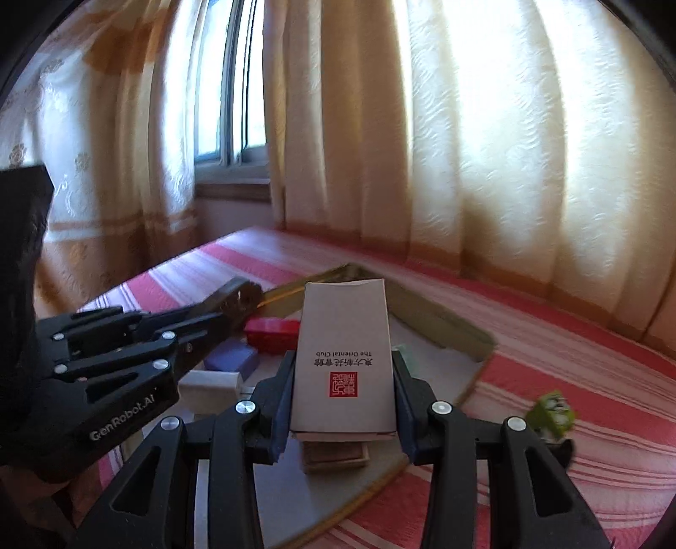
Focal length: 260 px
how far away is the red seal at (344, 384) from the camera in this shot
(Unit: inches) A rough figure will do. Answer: 4 in
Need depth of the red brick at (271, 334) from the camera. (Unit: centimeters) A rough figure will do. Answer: 22 cm
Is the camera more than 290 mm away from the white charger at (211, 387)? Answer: no
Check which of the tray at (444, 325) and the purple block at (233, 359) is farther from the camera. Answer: the tray
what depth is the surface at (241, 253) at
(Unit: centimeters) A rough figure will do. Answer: 47 cm
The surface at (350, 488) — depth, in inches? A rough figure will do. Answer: 5 in
